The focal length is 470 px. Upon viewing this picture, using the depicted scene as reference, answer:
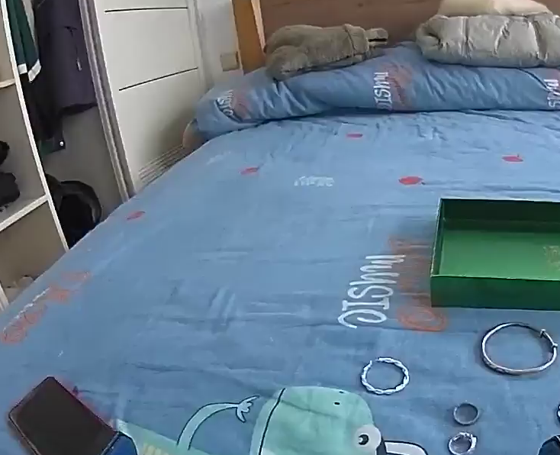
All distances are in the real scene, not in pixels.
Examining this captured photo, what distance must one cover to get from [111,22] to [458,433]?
65.58 inches

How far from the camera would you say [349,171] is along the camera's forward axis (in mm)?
916

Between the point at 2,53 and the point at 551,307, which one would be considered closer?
the point at 551,307

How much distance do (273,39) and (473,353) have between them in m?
1.503

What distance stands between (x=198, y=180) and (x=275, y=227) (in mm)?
420

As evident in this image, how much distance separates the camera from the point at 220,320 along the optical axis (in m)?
0.508

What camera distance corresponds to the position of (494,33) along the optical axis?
4.191 feet

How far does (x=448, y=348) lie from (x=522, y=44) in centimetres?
125.1

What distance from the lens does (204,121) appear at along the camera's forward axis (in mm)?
1585

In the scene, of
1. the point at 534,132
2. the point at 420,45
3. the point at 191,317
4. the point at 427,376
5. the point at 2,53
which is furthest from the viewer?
the point at 420,45

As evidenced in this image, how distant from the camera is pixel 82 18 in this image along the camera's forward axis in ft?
4.644

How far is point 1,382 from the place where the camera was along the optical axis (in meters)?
0.495

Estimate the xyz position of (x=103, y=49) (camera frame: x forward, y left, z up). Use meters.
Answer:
(1.469, 0.617, 0.627)

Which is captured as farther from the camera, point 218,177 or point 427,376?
point 218,177

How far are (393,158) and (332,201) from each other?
0.862 ft

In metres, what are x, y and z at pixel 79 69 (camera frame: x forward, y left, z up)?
(1.419, 0.676, 0.544)

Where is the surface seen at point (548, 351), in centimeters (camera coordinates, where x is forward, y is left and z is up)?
(35.3, -23.5, -10.4)

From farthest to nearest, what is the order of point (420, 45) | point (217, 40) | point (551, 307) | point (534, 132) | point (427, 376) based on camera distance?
point (217, 40)
point (420, 45)
point (534, 132)
point (551, 307)
point (427, 376)

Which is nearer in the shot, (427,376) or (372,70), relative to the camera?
(427,376)

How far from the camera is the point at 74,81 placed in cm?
138.9

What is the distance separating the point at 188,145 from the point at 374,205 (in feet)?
3.582

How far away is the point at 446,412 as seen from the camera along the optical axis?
1.074 ft

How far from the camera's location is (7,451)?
38.3 centimetres
